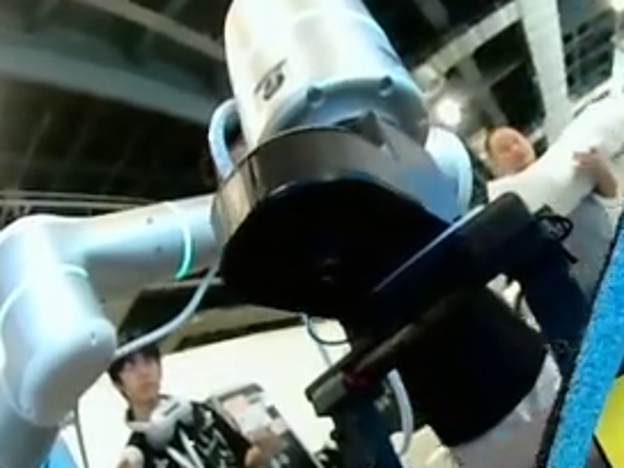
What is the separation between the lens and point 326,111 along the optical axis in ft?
0.750

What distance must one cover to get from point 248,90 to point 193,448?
1.411 m

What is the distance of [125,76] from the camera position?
14.637ft

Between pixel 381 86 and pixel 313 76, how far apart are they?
0.033m

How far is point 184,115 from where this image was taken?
5146mm

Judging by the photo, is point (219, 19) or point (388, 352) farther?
point (219, 19)

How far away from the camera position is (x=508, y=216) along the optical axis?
164mm

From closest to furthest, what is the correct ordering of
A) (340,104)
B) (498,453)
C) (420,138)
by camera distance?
(340,104) → (420,138) → (498,453)

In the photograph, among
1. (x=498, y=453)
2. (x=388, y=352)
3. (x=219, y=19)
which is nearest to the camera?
(x=388, y=352)

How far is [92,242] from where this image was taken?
1.642 feet

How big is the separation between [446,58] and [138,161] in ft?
12.341

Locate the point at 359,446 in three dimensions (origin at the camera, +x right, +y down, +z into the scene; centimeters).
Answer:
(1.7, 8.8, 18.9)

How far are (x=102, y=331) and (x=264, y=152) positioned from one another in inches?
14.48

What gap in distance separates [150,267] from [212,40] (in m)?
4.621

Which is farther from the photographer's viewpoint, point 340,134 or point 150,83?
point 150,83

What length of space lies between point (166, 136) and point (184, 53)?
0.986 meters

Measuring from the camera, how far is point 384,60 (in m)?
0.240

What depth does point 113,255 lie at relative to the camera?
1.673 feet

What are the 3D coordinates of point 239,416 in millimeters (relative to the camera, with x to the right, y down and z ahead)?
(-501, 1091, 2897)

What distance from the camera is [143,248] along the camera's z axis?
536mm

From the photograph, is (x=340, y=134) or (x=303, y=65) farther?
(x=303, y=65)

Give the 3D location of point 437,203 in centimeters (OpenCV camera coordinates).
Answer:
(4.7, -1.2, 18.2)

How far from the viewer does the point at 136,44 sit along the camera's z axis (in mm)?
4279
